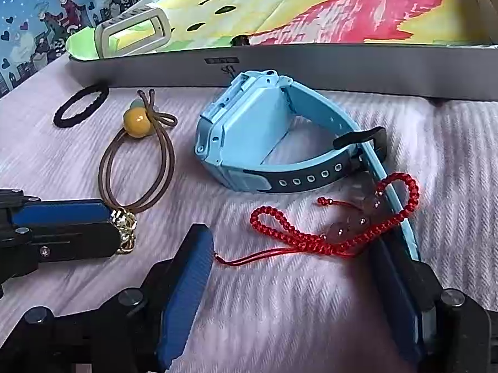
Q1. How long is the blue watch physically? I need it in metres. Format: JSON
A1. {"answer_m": 0.079}

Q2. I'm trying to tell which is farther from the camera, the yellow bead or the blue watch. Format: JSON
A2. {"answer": "yellow bead"}

